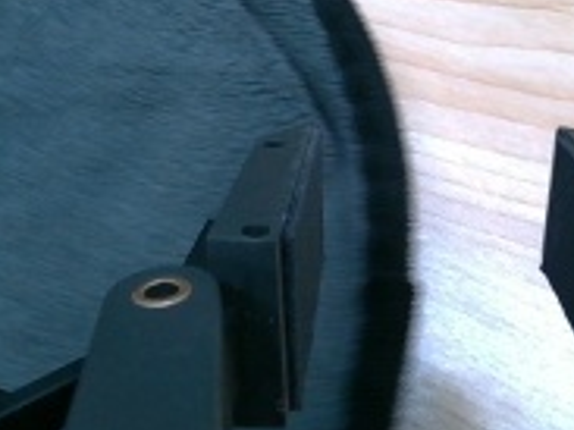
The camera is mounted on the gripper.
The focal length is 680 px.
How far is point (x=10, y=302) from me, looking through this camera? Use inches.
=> about 4.9 inches
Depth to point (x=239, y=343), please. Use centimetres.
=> about 7.7 centimetres
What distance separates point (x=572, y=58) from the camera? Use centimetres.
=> about 17.0 centimetres
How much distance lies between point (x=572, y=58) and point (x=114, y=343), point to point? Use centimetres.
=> about 14.9 centimetres
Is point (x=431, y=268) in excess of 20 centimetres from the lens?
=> no
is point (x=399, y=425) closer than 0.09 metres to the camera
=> no
